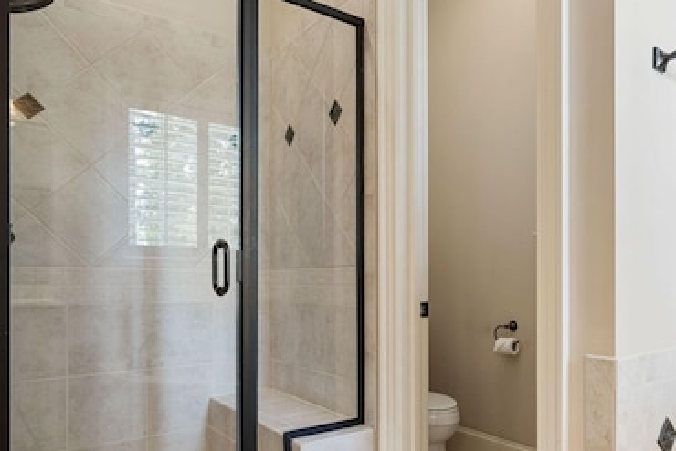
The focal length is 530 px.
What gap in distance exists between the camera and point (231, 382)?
224 cm

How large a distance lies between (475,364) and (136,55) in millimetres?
2259

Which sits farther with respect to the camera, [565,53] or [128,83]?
[128,83]

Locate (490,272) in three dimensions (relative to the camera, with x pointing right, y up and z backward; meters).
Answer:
(0.84, -0.26, -2.78)

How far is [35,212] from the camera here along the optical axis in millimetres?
2216

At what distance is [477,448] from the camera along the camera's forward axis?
277 centimetres

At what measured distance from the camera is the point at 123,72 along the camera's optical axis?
2585 millimetres

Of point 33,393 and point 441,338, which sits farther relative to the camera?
point 441,338

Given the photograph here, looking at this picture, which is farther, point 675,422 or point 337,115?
point 337,115

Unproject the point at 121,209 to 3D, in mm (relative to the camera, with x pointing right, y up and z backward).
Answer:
(-931, 57, -2540)

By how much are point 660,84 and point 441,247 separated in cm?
186

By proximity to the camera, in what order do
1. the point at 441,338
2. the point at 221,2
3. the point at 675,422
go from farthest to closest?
the point at 441,338
the point at 221,2
the point at 675,422

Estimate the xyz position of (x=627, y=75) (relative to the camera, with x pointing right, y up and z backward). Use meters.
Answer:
(0.73, 0.38, -1.29)

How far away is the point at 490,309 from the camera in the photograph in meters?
2.76

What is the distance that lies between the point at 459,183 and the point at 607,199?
1804mm

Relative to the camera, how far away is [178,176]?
8.44 feet

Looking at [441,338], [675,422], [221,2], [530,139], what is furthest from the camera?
[441,338]

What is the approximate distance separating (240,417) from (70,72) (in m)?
1.55

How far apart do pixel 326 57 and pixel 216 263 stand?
3.08ft

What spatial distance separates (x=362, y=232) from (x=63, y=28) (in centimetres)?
147

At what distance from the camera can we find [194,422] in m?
2.48

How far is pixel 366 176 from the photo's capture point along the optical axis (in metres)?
2.08

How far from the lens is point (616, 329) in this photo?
3.95 feet
